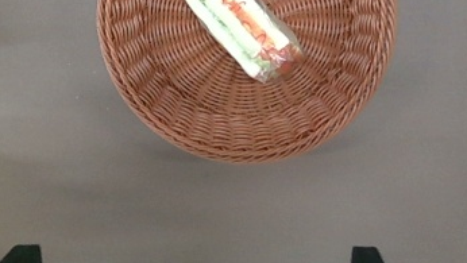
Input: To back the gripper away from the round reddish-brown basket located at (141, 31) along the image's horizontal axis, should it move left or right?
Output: right
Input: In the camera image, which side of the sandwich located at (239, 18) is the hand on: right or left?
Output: left
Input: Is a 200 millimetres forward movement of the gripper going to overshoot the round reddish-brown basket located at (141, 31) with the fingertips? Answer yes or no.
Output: No
